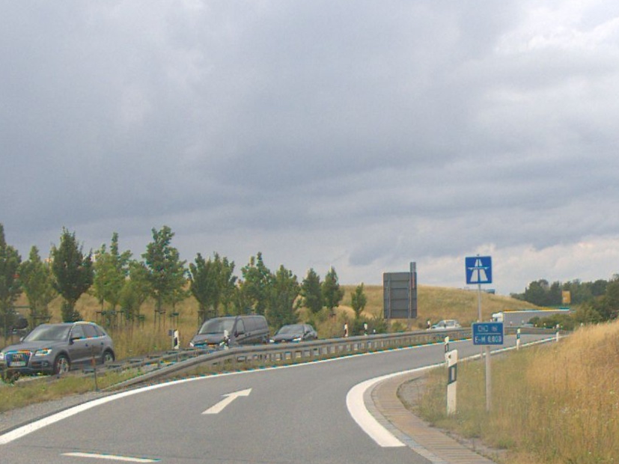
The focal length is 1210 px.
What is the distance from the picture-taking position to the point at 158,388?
86.9 feet

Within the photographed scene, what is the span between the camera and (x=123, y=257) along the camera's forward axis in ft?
262

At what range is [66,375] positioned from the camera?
31902 millimetres

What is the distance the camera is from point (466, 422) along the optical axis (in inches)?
632

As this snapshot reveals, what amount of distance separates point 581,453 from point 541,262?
674cm

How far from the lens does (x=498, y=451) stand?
522 inches

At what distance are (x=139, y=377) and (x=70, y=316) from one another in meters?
36.5

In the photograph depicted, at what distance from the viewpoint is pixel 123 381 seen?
28.6 metres

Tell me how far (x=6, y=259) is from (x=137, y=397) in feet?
124

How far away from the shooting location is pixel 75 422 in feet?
60.8

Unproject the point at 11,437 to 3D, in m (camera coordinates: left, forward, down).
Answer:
(4.06, 16.48, 2.67)

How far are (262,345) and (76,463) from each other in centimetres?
3356

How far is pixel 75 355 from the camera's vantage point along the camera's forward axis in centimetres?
3544

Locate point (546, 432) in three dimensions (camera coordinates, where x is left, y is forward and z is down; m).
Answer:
(-2.91, 14.65, 2.35)

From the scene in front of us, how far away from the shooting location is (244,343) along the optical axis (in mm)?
44763

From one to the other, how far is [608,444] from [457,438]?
107 inches

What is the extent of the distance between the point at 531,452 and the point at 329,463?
223 centimetres

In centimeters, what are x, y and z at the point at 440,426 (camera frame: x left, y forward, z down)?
(-179, 1644, 255)
